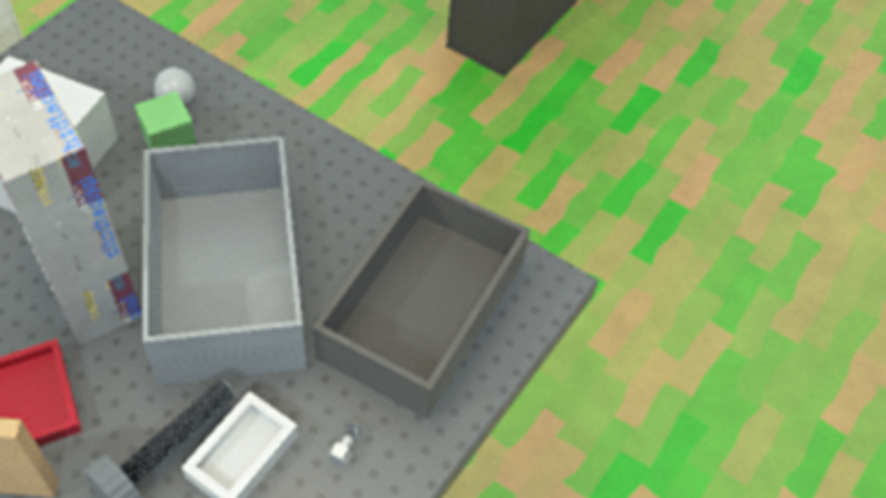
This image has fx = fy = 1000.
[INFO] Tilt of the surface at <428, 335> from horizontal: 0 degrees
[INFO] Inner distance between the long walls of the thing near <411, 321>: 4in
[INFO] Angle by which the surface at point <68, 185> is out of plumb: 0 degrees
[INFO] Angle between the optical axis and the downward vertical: 35 degrees
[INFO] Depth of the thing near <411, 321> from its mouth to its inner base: 2in
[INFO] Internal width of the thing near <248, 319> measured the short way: 4in
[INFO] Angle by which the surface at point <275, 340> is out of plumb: 1 degree
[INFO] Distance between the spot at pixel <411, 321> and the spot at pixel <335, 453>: 5in
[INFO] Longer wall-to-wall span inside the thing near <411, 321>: 6in
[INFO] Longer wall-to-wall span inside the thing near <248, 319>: 7in
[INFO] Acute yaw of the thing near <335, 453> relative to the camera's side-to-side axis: 65 degrees
